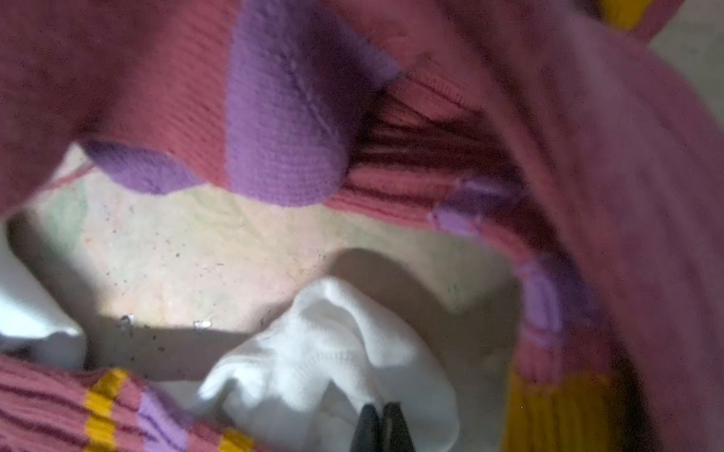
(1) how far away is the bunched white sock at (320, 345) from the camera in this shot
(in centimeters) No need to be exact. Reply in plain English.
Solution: About 10 centimetres.
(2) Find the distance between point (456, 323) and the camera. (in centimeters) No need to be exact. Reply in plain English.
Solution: That's 10 centimetres.
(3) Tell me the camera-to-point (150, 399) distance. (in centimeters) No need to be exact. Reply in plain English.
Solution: About 11 centimetres from the camera.
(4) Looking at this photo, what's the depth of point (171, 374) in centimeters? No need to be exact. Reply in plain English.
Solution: Depth: 13 centimetres.
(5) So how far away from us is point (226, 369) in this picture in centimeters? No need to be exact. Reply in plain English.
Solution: Roughly 11 centimetres.
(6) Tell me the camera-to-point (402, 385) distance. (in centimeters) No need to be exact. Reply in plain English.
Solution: It's 10 centimetres away.
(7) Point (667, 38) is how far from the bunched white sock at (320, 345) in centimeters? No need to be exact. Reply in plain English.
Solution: It comes to 13 centimetres.
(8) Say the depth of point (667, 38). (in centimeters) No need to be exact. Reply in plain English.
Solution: It's about 9 centimetres away.
